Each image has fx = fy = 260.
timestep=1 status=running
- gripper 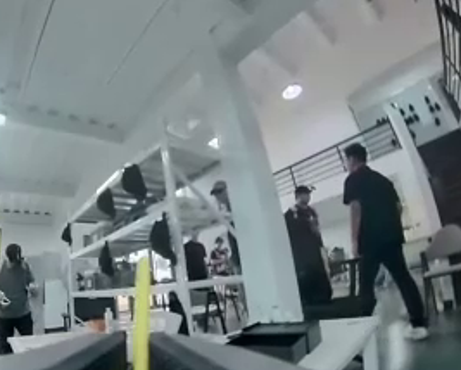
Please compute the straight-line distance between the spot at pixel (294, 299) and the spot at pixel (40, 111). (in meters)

2.79

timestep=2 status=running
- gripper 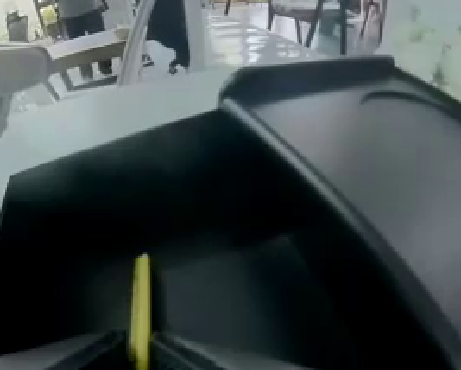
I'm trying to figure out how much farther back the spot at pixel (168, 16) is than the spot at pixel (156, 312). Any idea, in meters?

0.29

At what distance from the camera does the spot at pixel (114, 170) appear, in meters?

0.13

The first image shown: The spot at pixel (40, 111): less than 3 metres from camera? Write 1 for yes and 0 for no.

1

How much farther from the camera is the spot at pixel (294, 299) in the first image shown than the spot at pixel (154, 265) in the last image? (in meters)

1.34

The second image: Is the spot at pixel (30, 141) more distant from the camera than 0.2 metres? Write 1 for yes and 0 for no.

1

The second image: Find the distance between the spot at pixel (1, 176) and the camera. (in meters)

0.20

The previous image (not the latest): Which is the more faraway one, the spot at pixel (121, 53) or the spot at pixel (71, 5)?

spot at pixel (121, 53)

